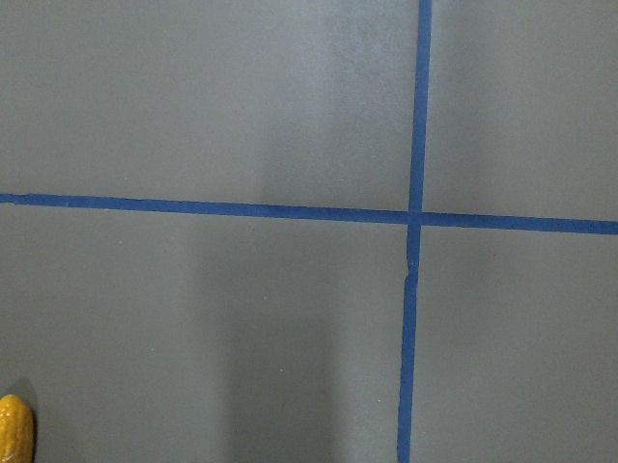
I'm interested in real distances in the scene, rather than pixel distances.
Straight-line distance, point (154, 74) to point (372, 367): 0.297m.
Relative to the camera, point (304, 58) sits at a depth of 0.359m.
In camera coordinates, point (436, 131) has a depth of 0.345m.
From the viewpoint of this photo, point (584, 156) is 0.332m away.
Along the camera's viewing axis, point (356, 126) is 0.352m out.
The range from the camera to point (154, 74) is 0.374m.
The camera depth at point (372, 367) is 0.344m.
